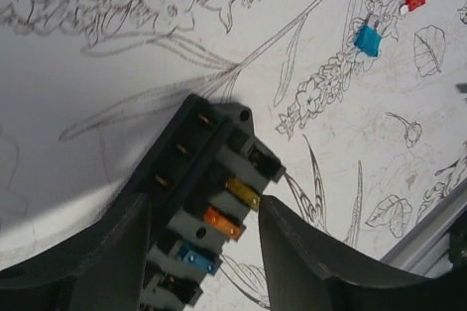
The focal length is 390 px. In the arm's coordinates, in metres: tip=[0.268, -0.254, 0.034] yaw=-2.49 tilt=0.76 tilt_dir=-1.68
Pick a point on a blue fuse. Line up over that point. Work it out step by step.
Blue fuse: pixel (367, 40)
Where the gripper would land: (191, 201)
Offset right in the picture ≈ 0.130 m
Offset up in the picture ≈ 0.054 m
Picture right, in the arm's axes = (cos(yaw), sin(yaw)) = (cos(-2.49), sin(-2.49)) = (-0.795, -0.606)
Picture up, in the arm's axes = (-sin(yaw), cos(yaw)) = (0.606, -0.795)
Move = offset right × picture right + offset up × picture up = 0.130 × (-0.795, -0.606) + 0.054 × (0.606, -0.795) = (-0.071, -0.122) m
Target = tip + move = (0.268, -0.254) + (-0.071, -0.122) = (0.197, -0.376) m
Distance to move = √((-0.071)² + (-0.122)²) = 0.141 m
Lined up before the move (within 0.02 m)? 0.141 ≥ 0.02, so no
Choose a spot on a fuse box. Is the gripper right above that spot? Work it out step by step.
Fuse box: pixel (205, 172)
Where the gripper would land: (191, 201)
Offset right in the picture ≈ 0.007 m
Offset up in the picture ≈ 0.010 m
Picture right, in the arm's axes = (cos(yaw), sin(yaw)) = (cos(-2.49), sin(-2.49)) = (-0.795, -0.606)
Picture up, in the arm's axes = (-sin(yaw), cos(yaw)) = (0.606, -0.795)
Move = offset right × picture right + offset up × picture up = 0.007 × (-0.795, -0.606) + 0.010 × (0.606, -0.795) = (0.000, -0.012) m
Target = tip + move = (0.268, -0.254) + (0.000, -0.012) = (0.268, -0.266) m
Distance to move = √(0.000² + (-0.012)²) = 0.012 m
Lined up (within 0.02 m)? 0.012 < 0.02, so yes
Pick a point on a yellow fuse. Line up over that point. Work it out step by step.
Yellow fuse: pixel (234, 185)
Where the gripper would land: (191, 201)
Offset right in the picture ≈ 0.016 m
Offset up in the picture ≈ 0.004 m
Picture right, in the arm's axes = (cos(yaw), sin(yaw)) = (cos(-2.49), sin(-2.49)) = (-0.795, -0.606)
Picture up, in the arm's axes = (-sin(yaw), cos(yaw)) = (0.606, -0.795)
Move = offset right × picture right + offset up × picture up = 0.016 × (-0.795, -0.606) + 0.004 × (0.606, -0.795) = (-0.010, -0.013) m
Target = tip + move = (0.268, -0.254) + (-0.010, -0.013) = (0.258, -0.267) m
Distance to move = √((-0.010)² + (-0.013)²) = 0.016 m
Lined up before the move (within 0.02 m)? 0.016 < 0.02, so yes
